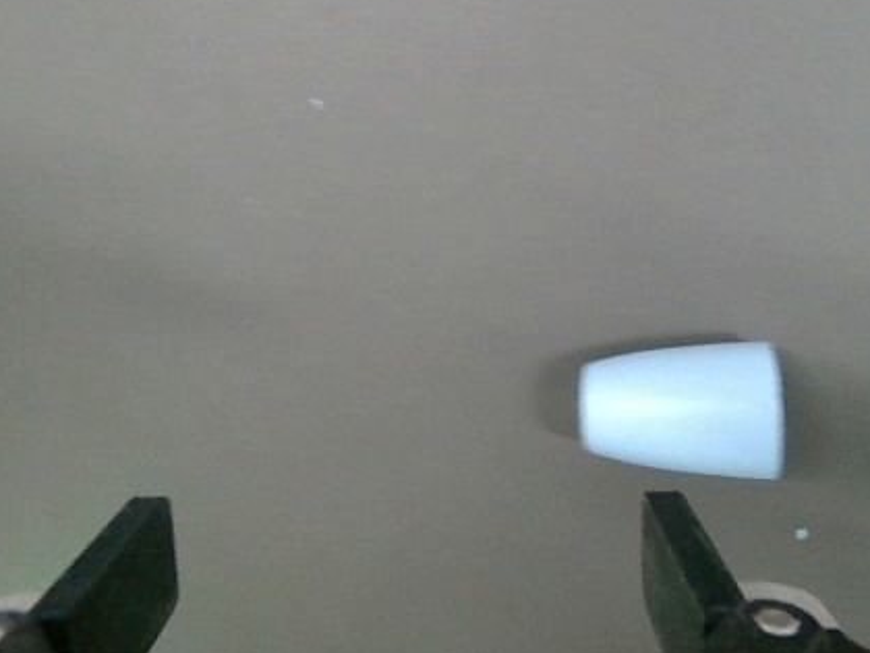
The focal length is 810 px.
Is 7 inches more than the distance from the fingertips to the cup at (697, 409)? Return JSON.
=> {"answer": false}
